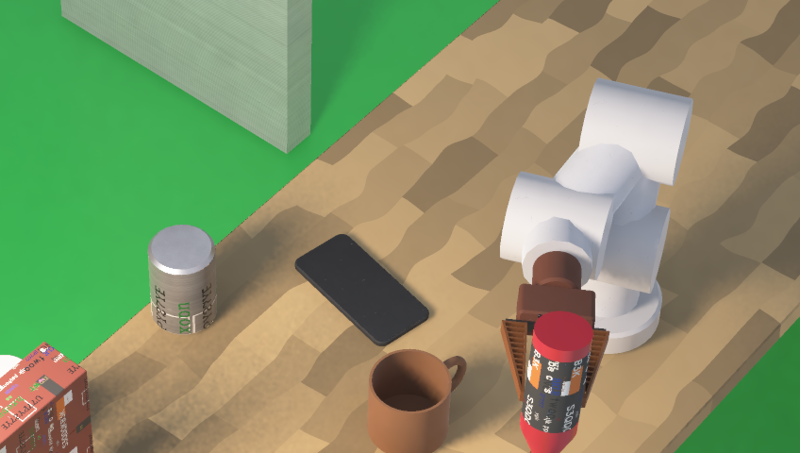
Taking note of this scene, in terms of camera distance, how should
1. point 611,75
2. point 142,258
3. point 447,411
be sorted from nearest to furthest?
point 447,411
point 611,75
point 142,258

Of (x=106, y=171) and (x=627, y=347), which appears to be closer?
(x=627, y=347)

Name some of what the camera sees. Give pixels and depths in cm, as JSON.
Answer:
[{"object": "can", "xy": [182, 279], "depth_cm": 286.4}, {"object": "phone", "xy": [361, 290], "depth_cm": 298.0}]

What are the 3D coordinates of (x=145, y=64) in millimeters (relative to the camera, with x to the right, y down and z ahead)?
(-409, -260, 4221)

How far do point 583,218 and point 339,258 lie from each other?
14.11 inches

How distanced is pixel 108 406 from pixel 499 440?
42.8 centimetres

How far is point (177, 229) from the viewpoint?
2896 millimetres

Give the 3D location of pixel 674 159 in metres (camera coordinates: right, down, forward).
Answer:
(0.292, -0.071, 2.797)

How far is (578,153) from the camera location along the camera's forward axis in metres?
2.82

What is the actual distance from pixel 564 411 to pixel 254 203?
4.992 feet

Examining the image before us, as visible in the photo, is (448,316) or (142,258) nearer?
(448,316)

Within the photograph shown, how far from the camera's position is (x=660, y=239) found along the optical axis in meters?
2.85

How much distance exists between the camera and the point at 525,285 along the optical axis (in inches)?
106.98

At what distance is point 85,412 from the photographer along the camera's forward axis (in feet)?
8.71

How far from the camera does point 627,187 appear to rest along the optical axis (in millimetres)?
2817

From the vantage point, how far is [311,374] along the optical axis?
9.536 feet

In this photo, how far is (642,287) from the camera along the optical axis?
286.2 cm

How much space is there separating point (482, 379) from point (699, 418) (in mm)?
243
